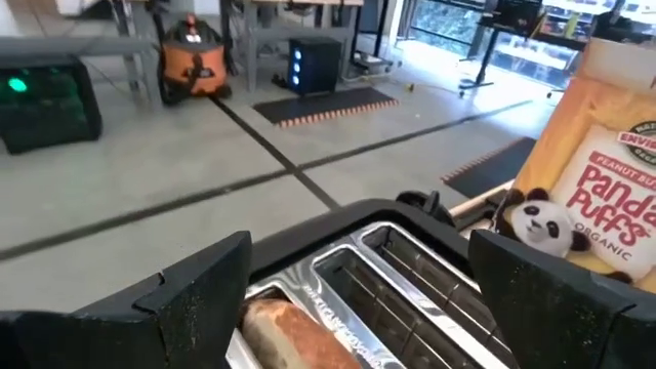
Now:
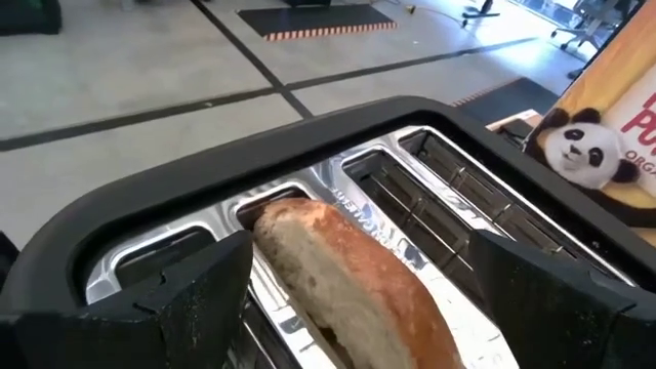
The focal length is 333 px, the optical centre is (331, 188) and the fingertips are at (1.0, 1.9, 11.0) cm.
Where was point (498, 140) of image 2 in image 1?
[448, 230]
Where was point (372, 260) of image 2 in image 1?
[316, 344]
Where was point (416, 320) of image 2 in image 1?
out of view
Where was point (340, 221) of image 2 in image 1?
[295, 316]
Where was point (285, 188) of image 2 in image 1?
[267, 287]
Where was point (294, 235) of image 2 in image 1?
[268, 327]
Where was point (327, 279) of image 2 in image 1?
[291, 360]
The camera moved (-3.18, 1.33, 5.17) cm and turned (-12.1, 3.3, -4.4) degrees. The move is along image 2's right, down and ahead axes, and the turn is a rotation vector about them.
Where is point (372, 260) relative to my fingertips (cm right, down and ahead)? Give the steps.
Match in image 1: (316, 344)
Lens distortion: small
Corrected for the turn = (316, 344) rotated by (12.1, -3.3, 4.4) degrees = (290, 263)
Shift in x = 290 - 372 = -82 px
Pixels from centre = 290 - 331 = -41 px
Depth = (focal length * move right - pixels from centre * move ahead) / shift = (333 * (-3.18) - (-41) * 5.17) / (-82) = (-1058.94 - (-211.97)) / (-82) = -846.97 / (-82) = 10.3 cm
Right of the camera = (x - centre x) * depth / focal length = (372 - 331) * 10.3 / 333 = 1.3 cm
Down from the camera = (y - centre y) * depth / focal length = (260 - 188) * 10.3 / 333 = 2.2 cm
From the fingertips = (right, down, depth) - fingertips = (1.3, 2.2, 10.3) - (1.0, 1.9, 11.0) = (0.3, 0.3, -0.7) cm
Between the fingers? yes
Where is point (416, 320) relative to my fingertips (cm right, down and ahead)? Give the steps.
Match in image 1: out of view, so can't triangulate
Depth ~ 9.5 cm
Right of the camera = (x - centre x) * depth / focal length = (416 - 331) * 9.5 / 333 = 2.4 cm
Down from the camera = (y - centre y) * depth / focal length = (320 - 188) * 9.5 / 333 = 3.8 cm
From the fingertips = (right, down, depth) - fingertips = (2.4, 3.8, 9.5) - (1.0, 1.9, 11.0) = (1.4, 1.9, -1.5) cm
Between the fingers? maybe
